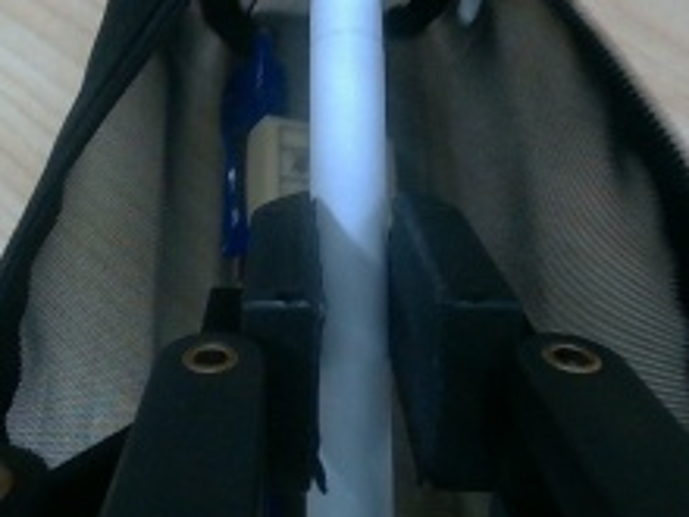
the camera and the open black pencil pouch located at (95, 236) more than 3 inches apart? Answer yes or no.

Yes.

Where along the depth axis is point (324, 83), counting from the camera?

4.5 inches.

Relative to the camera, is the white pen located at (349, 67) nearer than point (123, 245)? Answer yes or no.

Yes.

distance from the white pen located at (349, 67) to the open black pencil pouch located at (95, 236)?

3.3 inches.

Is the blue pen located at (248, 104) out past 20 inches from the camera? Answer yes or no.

No.

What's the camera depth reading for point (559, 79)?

7.0 inches.

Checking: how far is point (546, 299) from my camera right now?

6.5 inches.

